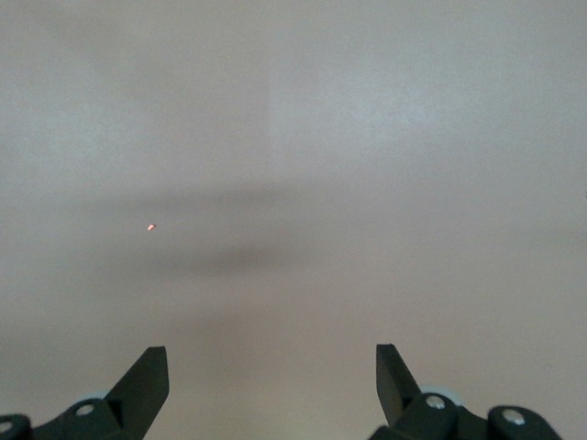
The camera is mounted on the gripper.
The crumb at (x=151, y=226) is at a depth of 0.577 metres.
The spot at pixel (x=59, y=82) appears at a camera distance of 0.537 metres.
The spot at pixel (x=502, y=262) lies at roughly 0.555 metres from the camera.
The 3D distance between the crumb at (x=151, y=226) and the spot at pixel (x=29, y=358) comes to 0.357 metres.
